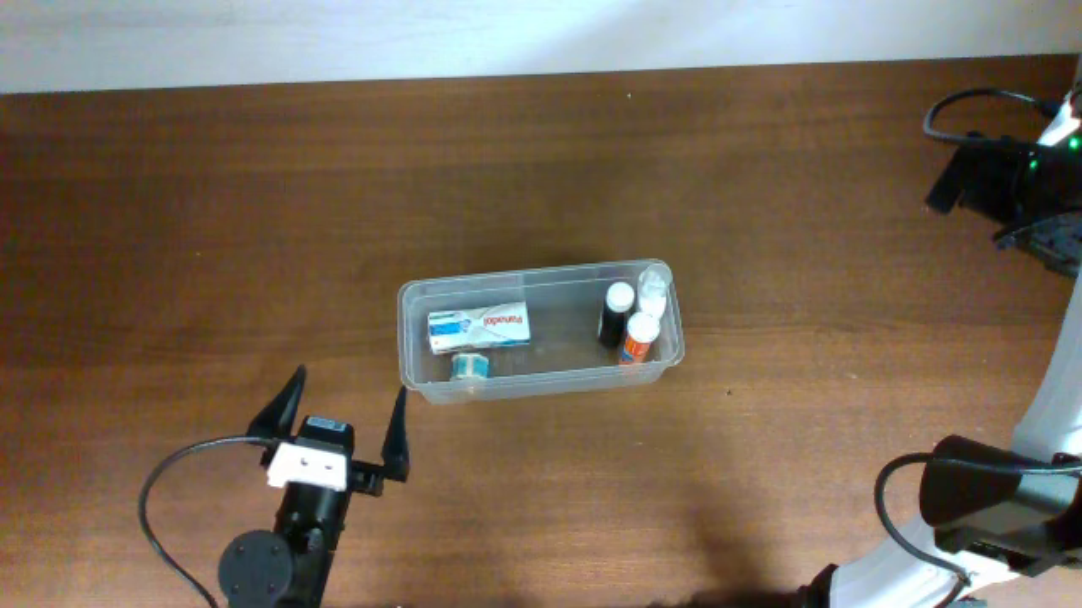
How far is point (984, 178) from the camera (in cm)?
60.7
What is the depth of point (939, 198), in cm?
63.5
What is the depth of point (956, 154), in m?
0.633
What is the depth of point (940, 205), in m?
0.634
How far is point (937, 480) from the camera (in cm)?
51.9
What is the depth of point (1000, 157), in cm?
60.8
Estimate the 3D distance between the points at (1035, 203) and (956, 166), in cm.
8.3
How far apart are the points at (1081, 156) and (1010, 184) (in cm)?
9.4
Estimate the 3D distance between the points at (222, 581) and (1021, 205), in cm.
66.1
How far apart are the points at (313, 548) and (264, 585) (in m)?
0.083
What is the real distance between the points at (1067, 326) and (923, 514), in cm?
15.4
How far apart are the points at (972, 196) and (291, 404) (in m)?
0.616
